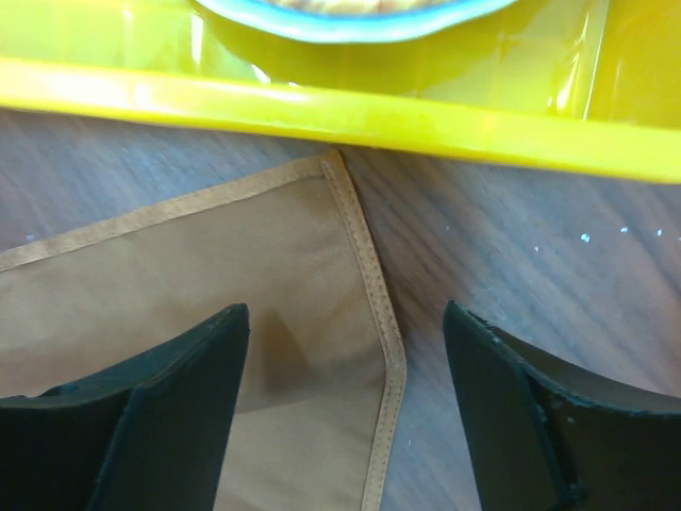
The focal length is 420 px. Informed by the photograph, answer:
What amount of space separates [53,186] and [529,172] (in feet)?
0.624

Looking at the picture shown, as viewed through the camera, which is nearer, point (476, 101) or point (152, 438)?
point (152, 438)

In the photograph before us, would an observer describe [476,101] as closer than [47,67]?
No

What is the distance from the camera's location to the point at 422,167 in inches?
6.22

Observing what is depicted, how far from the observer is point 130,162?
0.167m

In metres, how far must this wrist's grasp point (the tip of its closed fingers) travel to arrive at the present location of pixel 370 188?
0.048

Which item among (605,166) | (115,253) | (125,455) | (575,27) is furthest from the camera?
(115,253)

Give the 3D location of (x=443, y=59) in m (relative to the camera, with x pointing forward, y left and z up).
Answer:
(0.149, -0.034, 0.073)

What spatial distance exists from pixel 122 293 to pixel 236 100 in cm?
11.7

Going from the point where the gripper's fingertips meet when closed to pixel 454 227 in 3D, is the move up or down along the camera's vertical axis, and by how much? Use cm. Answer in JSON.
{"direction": "up", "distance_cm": 3.1}

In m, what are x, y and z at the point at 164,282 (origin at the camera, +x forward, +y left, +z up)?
(0.175, 0.077, -0.009)

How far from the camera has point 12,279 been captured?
18.0cm

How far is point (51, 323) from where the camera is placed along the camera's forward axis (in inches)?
7.19

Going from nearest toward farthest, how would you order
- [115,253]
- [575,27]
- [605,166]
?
[605,166], [575,27], [115,253]

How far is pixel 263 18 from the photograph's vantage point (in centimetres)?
11.4

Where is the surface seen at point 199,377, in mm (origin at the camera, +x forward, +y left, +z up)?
(101, 36, -28)

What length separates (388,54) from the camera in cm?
15.0

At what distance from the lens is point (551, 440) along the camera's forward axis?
72 mm

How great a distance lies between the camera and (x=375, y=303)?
16.9 cm

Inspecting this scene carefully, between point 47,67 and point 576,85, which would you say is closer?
point 47,67

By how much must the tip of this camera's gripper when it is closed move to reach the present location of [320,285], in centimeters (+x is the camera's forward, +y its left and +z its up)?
(2.0, 1.0, 0.8)

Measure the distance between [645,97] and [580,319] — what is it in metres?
0.084

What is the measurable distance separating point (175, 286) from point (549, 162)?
5.77 inches

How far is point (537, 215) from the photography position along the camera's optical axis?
157 mm

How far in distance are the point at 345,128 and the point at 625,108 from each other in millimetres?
91

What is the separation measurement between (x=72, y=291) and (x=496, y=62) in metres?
0.194

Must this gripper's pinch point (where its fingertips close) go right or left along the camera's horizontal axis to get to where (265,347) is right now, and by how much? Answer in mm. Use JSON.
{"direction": "left", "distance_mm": 34}
